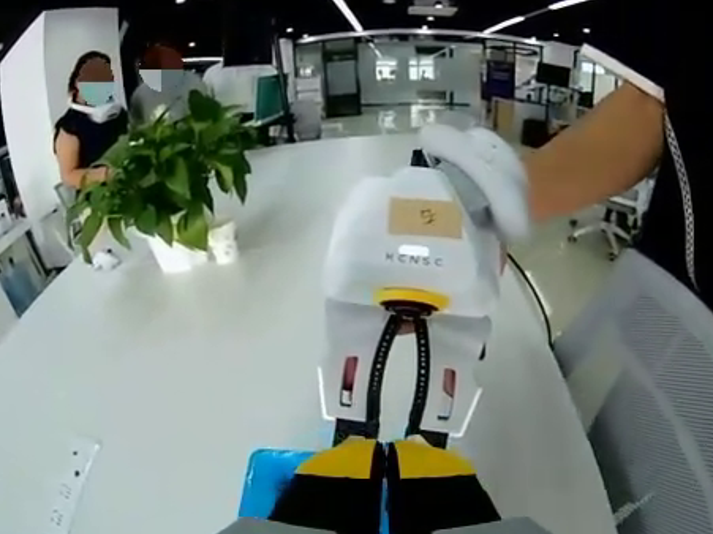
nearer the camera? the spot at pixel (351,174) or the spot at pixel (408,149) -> The spot at pixel (351,174)
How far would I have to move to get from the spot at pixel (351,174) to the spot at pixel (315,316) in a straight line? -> Around 0.682 metres
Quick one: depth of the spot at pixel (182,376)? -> Around 0.381 metres
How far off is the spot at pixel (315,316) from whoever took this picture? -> Around 0.463 metres
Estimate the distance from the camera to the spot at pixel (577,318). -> Around 0.343 metres
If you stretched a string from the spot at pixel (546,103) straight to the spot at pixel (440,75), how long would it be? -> Around 2.054 metres
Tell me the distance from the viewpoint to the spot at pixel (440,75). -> Around 5.109 metres
